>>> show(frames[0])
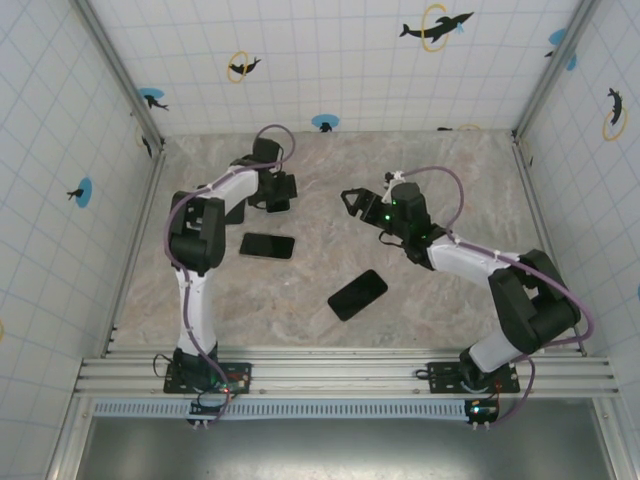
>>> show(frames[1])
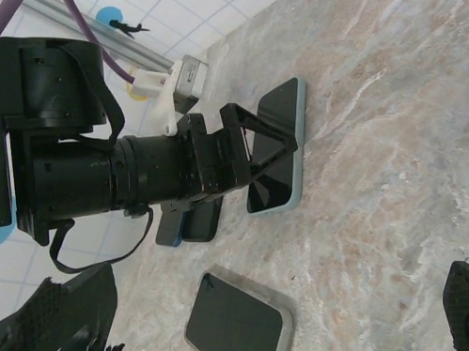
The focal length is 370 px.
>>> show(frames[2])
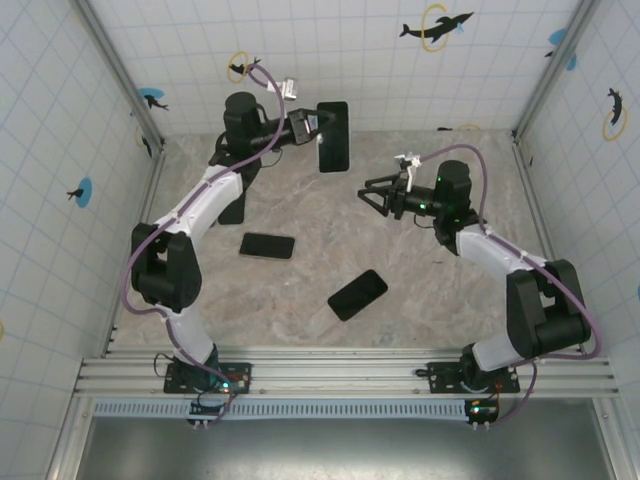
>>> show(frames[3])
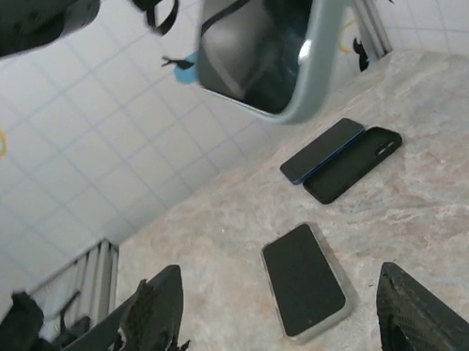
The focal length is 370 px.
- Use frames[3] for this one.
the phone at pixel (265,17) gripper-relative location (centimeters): left: 0.5; up: 5.9; forward: 5.2
